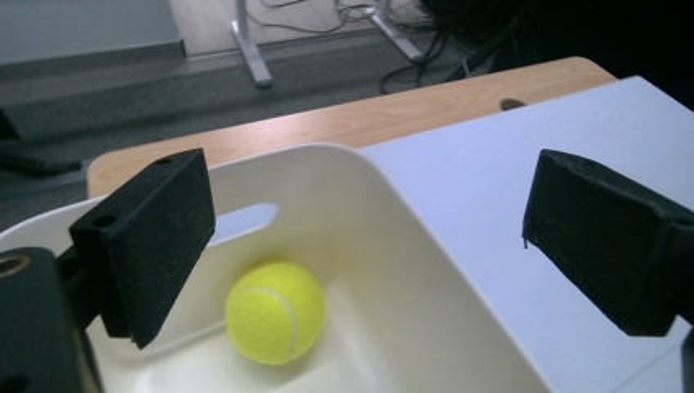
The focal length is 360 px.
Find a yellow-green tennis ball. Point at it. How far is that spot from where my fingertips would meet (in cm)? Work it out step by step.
Where the fingertips would meet: at (362, 181), depth: about 10.8 cm
Yellow-green tennis ball: at (275, 298), depth: about 22.0 cm
Forward = object depth - fingertip depth = 22.0 - 10.8 = 11.2 cm
Right of the fingertips: about -4.9 cm
Down from the fingertips: about 6.8 cm
Straight-line distance = sqrt(forward^2 + right^2 + down^2) = sqrt(11.2^2 + (-4.9)^2 + 6.8^2) = 14.0 cm
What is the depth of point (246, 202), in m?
0.198
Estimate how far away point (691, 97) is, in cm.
112.2
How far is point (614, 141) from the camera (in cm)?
47.4
